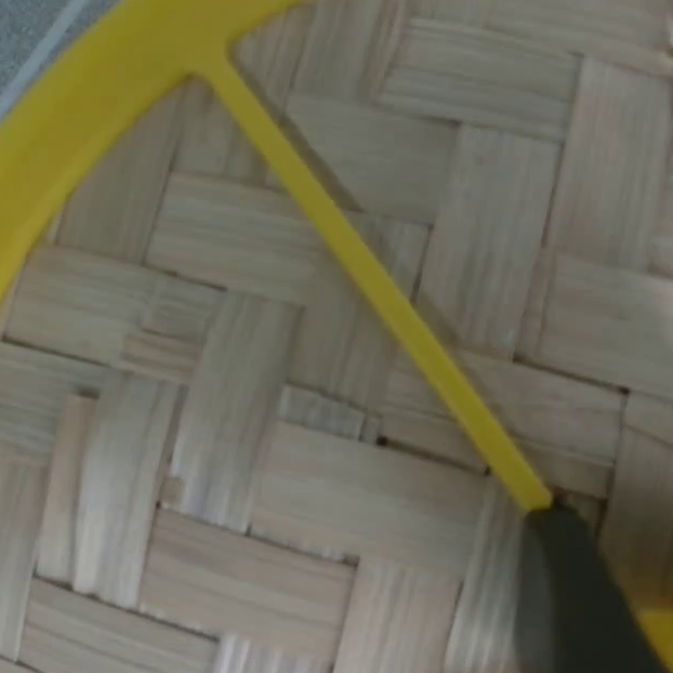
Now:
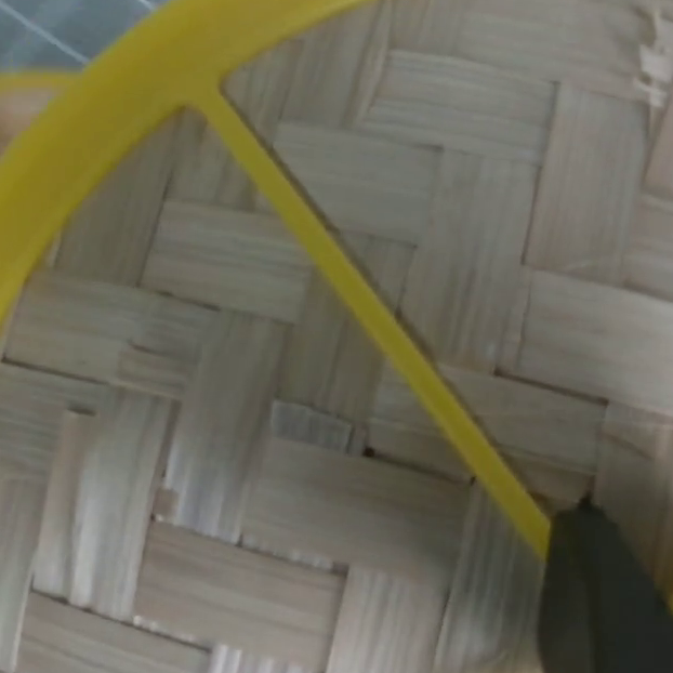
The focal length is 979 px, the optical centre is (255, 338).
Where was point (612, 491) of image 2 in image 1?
moved
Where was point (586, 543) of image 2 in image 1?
on the gripper
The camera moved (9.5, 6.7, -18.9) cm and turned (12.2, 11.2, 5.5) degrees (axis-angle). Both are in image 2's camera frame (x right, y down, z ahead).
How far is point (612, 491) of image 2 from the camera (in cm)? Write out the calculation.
Match in image 1: it moved, so can't triangulate
Depth ≈ 14.0 cm
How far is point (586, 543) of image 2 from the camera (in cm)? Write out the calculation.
Match in image 1: it moves with the camera, so can't triangulate
Depth ≈ 10.6 cm
